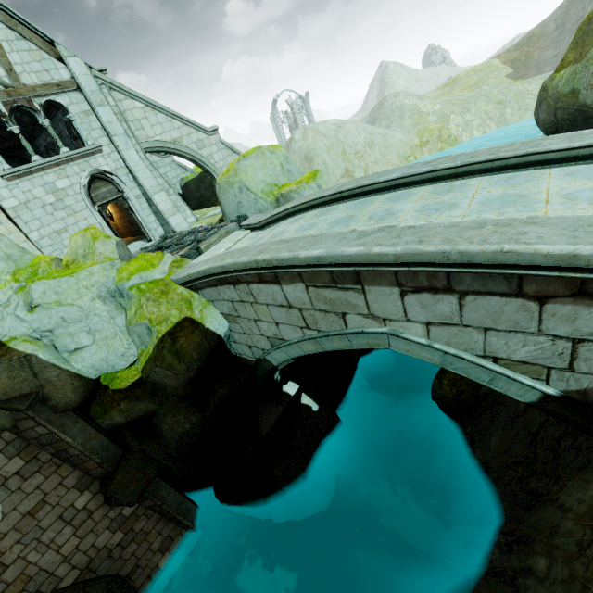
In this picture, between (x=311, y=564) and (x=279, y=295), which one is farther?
(x=311, y=564)

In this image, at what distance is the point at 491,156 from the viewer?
501 cm

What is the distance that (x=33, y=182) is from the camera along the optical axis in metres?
10.3

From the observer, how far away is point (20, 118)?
1523 cm

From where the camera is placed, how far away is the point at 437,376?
402 inches

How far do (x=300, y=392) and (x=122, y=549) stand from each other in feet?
22.4

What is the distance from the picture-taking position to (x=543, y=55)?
45156 millimetres

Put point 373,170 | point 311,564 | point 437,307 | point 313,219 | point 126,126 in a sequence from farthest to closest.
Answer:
point 373,170 > point 126,126 > point 311,564 > point 313,219 > point 437,307

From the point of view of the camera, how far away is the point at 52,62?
10.5 m

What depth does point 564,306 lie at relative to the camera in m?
2.95

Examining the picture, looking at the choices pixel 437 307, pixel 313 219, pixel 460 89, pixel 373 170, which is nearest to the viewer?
pixel 437 307

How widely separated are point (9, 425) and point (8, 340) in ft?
6.44

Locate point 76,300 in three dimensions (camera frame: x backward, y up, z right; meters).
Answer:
(-6.91, -0.10, -5.13)

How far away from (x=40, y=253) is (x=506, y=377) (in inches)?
506

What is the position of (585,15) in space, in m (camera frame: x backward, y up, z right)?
(-41.38, 39.24, 40.28)

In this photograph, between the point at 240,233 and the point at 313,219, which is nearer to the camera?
the point at 313,219

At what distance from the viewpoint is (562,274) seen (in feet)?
8.89

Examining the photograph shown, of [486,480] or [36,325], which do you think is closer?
[36,325]

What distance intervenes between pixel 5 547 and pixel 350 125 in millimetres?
47741

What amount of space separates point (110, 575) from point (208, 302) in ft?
23.1

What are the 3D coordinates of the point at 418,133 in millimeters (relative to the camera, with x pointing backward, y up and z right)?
(-41188, 22589, 16925)

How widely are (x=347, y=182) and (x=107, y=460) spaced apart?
9.81m

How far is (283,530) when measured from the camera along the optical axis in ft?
36.8
